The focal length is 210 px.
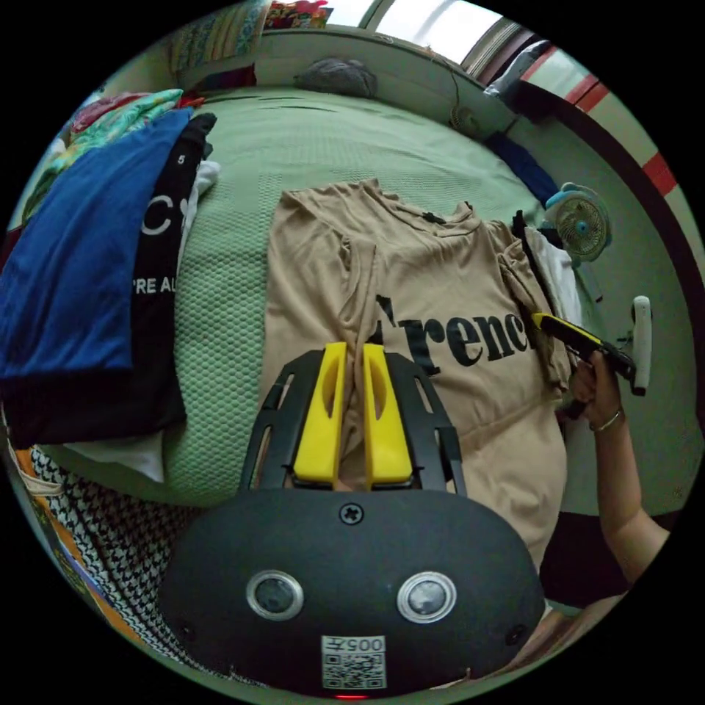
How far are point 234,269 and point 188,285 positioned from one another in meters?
0.054

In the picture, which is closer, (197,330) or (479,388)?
(197,330)

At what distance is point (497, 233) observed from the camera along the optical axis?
30.2 cm

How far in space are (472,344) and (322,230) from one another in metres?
0.229

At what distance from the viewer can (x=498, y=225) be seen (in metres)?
0.304

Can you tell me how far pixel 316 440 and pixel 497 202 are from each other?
0.698 meters

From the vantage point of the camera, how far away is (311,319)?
19.3 centimetres

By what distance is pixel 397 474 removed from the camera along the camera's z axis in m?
0.063

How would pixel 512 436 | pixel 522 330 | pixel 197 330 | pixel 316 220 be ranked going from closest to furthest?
pixel 197 330 → pixel 316 220 → pixel 512 436 → pixel 522 330

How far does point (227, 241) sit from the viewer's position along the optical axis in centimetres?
17.8

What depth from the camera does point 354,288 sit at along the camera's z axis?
19.7 cm

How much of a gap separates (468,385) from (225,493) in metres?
0.298

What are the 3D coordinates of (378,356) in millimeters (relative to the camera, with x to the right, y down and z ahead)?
(12, 0, 113)

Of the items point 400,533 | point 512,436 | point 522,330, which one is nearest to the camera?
point 400,533

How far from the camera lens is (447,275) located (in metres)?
0.254

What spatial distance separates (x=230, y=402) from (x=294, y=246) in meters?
0.169

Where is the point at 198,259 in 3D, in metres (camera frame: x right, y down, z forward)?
(-0.167, -0.103, 0.166)

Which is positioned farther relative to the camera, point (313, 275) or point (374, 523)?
point (313, 275)

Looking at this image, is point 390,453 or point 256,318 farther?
point 256,318

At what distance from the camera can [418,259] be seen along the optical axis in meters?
0.240

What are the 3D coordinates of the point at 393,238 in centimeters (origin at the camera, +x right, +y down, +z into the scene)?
(4.8, -15.2, 23.7)

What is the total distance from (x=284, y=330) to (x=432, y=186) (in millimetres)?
407

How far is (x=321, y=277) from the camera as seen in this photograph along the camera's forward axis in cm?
19.9
